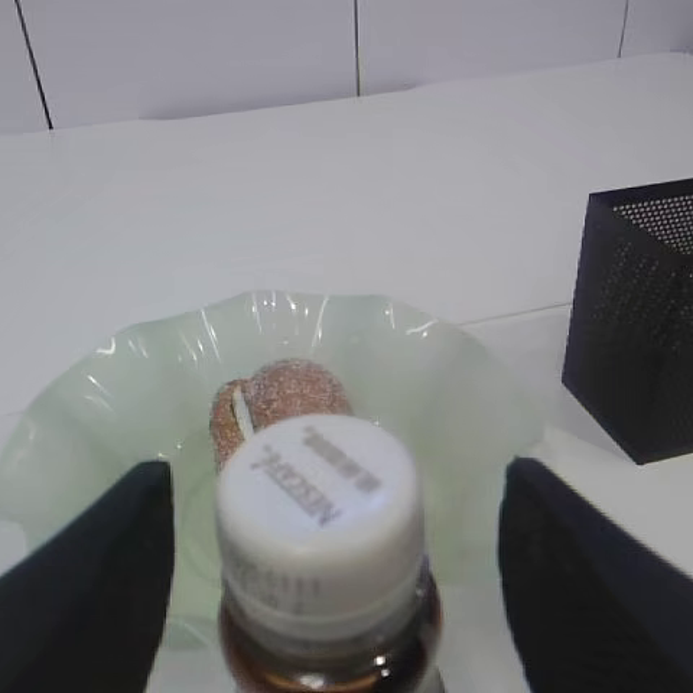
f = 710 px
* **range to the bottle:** 9.7 cm.
